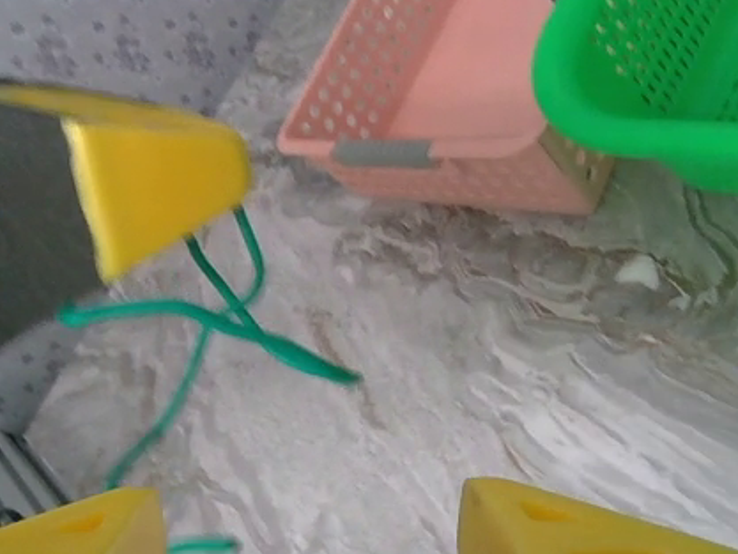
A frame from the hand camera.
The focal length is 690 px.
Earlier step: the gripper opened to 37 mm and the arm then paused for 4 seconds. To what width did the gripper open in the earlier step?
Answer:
37 mm
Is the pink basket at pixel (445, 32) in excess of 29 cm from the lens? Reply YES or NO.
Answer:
YES
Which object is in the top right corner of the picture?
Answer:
It is a bright green plastic basket with small holes.
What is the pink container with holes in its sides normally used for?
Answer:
It is normally used for storing or carrying small items.
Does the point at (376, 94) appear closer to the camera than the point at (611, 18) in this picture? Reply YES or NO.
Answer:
NO
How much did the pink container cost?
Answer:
Can't tell from the photo.
